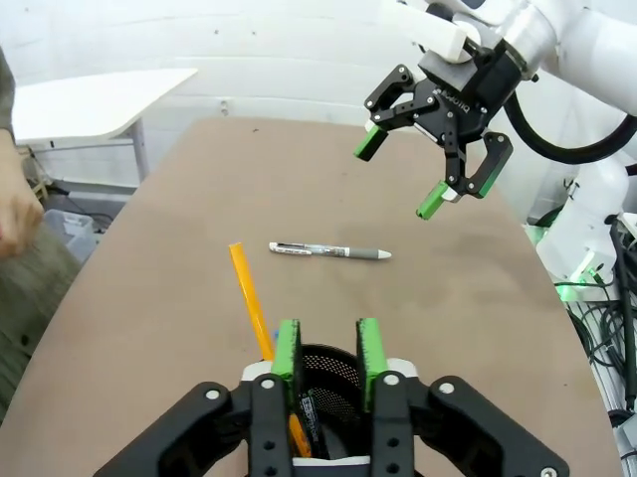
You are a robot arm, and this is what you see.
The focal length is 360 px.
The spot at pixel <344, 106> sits 5 ft from the camera.
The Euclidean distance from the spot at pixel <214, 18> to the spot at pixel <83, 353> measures 5 ft.
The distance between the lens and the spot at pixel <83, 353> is 1 ft.
